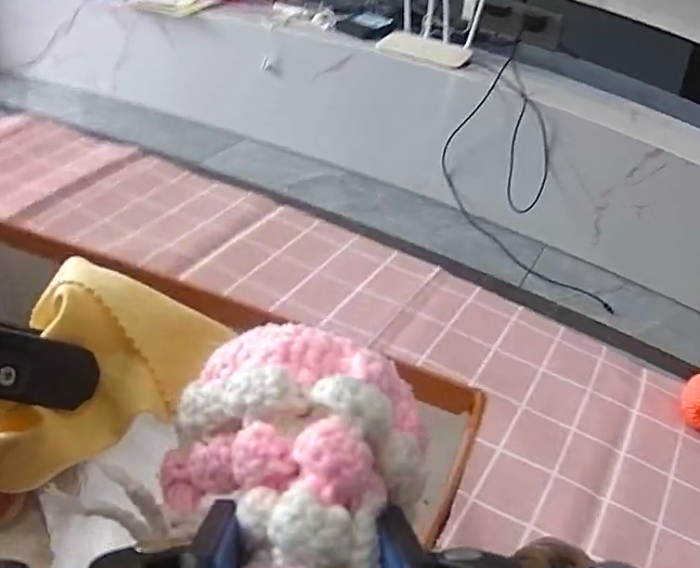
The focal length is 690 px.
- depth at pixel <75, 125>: 1.8m
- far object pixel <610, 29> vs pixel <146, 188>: pixel <610, 29>
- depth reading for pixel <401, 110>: 1.5m
